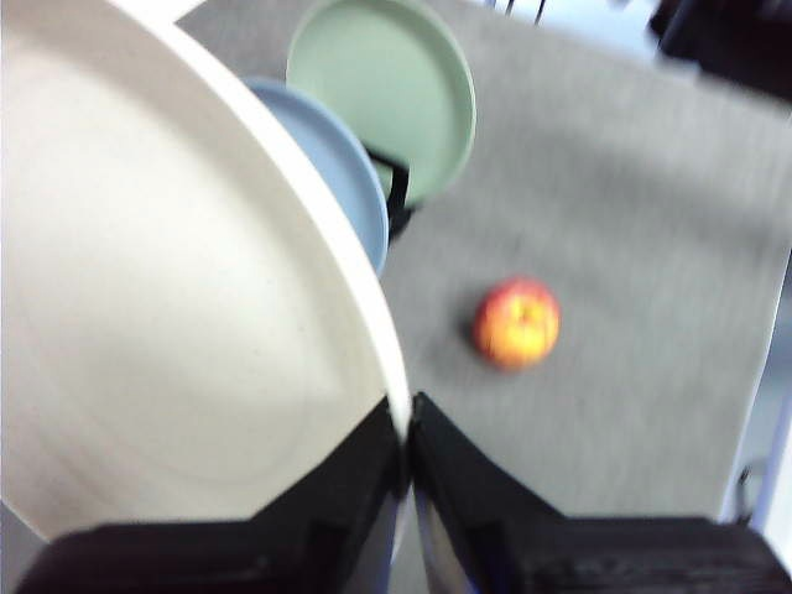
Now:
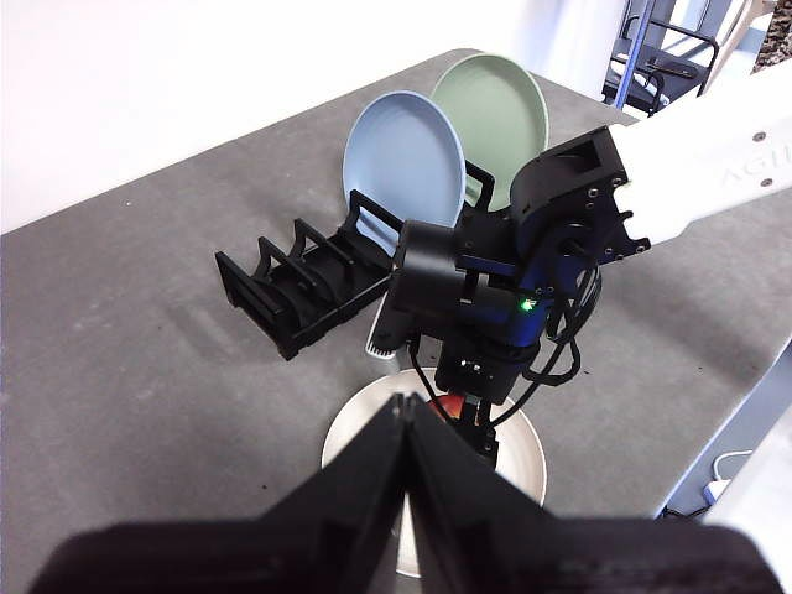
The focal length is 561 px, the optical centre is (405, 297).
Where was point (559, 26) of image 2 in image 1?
out of view
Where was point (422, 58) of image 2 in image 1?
out of view
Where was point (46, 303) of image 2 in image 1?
out of view
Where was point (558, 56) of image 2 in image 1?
out of view
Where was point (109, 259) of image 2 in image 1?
out of view
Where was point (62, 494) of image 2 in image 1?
out of view
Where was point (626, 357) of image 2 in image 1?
[610, 385]
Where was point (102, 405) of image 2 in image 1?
out of view
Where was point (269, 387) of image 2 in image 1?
hidden
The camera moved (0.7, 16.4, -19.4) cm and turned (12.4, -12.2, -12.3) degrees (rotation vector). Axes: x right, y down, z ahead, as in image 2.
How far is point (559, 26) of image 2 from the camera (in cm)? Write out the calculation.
Same point in image 1: out of view, so can't triangulate
Depth ~ 136.9 cm
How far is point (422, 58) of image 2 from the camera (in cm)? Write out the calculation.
Same point in image 1: out of view, so can't triangulate
Depth ~ 110.1 cm
